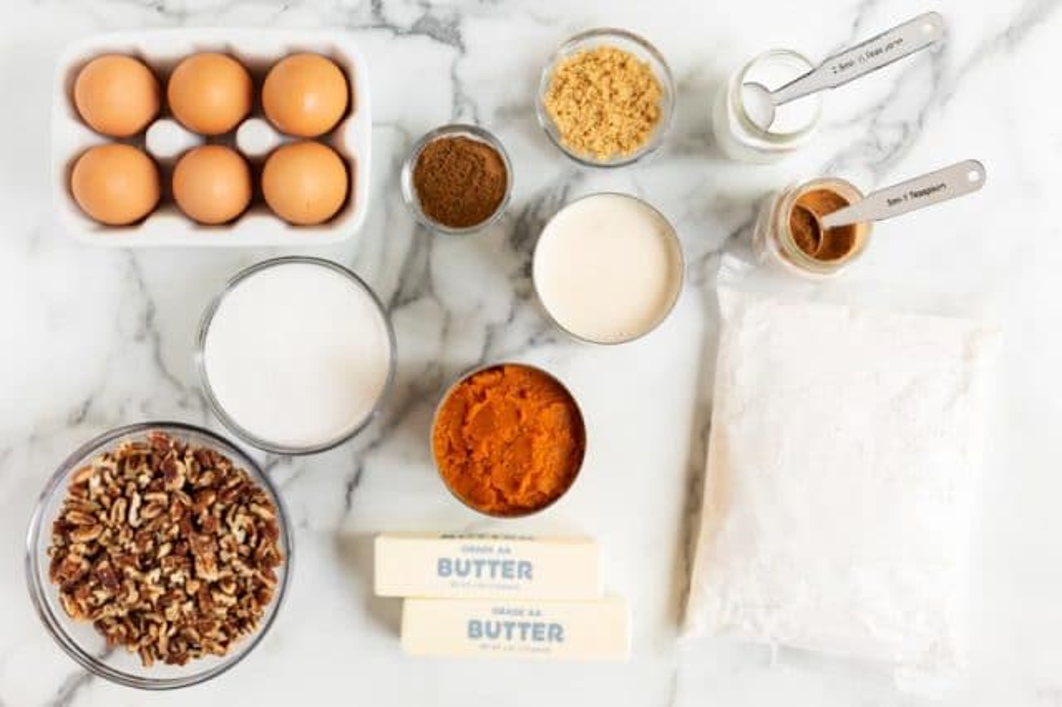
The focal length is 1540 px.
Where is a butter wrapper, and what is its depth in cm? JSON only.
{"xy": [487, 566], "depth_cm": 82.3}
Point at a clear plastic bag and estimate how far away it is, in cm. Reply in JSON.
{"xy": [842, 472], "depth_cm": 82.3}
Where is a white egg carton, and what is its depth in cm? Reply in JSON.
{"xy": [241, 138], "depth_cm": 79.5}
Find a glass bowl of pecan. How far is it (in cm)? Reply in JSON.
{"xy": [160, 555], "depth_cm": 80.2}
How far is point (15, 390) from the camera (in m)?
0.851
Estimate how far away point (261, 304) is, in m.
0.830
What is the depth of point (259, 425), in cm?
82.7
